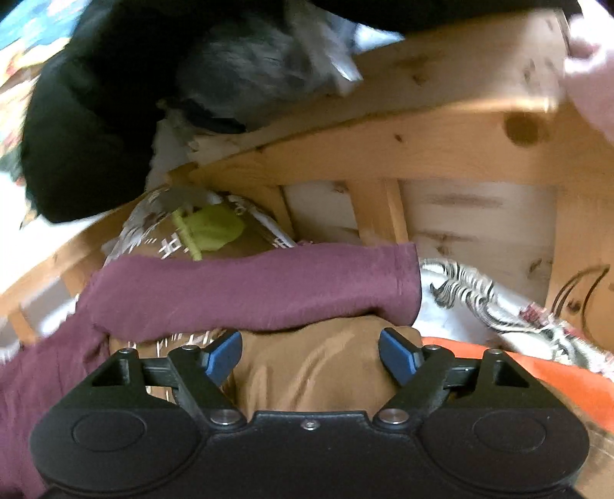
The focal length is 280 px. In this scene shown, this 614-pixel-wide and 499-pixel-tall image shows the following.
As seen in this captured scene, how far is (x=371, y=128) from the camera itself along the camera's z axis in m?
0.209

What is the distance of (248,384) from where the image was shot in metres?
0.150

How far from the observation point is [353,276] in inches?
8.53

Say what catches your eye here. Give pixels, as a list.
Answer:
- orange fabric (556, 379)

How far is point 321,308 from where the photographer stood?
20.0cm

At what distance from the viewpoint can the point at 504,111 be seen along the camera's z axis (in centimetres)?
12.9

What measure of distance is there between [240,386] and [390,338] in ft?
0.302

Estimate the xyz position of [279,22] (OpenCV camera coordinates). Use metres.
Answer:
(-0.020, -0.157, 0.136)

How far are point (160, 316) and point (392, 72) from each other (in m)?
0.307

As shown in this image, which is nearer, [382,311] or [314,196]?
[382,311]

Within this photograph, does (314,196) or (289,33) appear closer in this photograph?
(289,33)

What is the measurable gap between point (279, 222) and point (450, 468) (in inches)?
14.79

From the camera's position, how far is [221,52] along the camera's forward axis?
17.8 cm

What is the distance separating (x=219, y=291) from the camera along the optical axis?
25.4 centimetres

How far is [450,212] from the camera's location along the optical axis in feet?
0.713

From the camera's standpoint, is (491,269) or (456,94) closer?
(456,94)

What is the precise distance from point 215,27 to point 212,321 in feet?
0.814

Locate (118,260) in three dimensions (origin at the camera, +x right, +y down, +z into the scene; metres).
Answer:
(-0.279, -0.006, 0.352)
